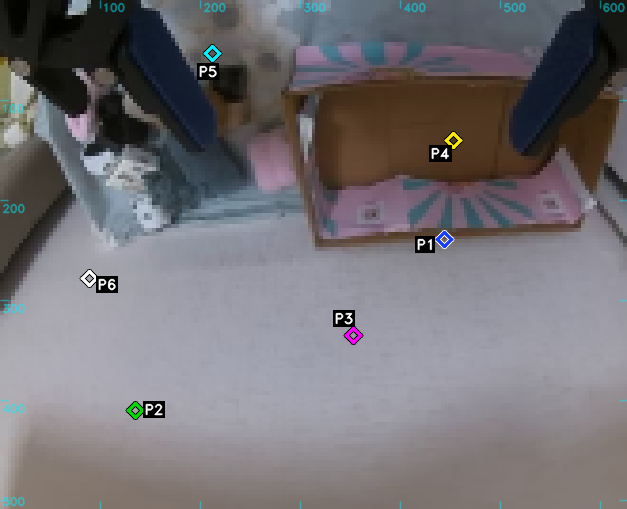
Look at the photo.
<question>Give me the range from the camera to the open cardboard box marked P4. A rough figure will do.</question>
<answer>Looks like 38 cm.</answer>
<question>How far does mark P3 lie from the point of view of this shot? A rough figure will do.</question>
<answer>About 31 cm.</answer>
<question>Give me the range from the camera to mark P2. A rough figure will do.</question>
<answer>About 30 cm.</answer>
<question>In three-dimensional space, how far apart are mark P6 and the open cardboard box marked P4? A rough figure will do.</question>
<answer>Straight line: 53 cm.</answer>
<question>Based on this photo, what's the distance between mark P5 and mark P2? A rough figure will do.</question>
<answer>Straight line: 38 cm.</answer>
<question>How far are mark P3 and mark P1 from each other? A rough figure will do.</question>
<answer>The distance is about 14 cm.</answer>
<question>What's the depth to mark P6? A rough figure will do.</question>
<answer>44 cm.</answer>
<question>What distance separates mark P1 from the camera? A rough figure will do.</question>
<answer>That's 35 cm.</answer>
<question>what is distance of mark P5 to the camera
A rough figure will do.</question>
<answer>32 cm, roughly.</answer>
